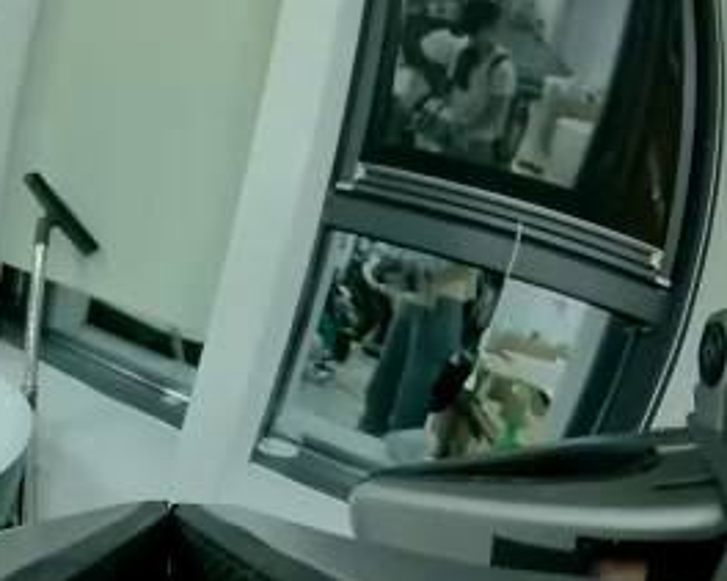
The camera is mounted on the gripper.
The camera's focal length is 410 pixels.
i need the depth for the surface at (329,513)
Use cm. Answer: 85.5 centimeters
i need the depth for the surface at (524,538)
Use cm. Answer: 9.1 centimeters
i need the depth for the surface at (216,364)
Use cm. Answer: 64.8 centimeters
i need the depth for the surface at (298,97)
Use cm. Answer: 62.1 centimeters
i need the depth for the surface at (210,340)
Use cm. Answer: 64.8 centimeters
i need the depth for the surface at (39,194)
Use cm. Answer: 74.5 centimeters
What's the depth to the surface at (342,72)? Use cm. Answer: 74.7 centimeters
